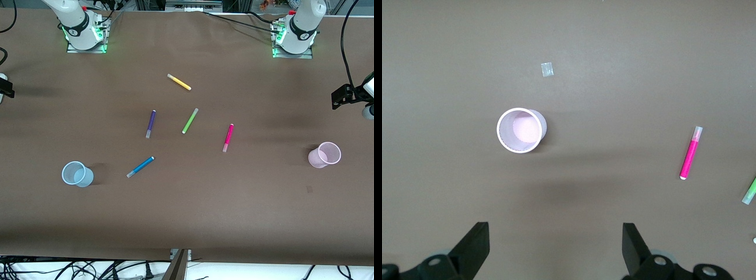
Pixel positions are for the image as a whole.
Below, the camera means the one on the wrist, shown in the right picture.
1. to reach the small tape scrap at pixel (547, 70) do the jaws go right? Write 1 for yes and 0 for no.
0
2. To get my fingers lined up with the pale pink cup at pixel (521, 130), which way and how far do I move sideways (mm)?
left 106 mm
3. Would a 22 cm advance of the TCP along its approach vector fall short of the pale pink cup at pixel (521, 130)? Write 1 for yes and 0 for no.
1
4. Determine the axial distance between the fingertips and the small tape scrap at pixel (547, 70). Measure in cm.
36.6 cm
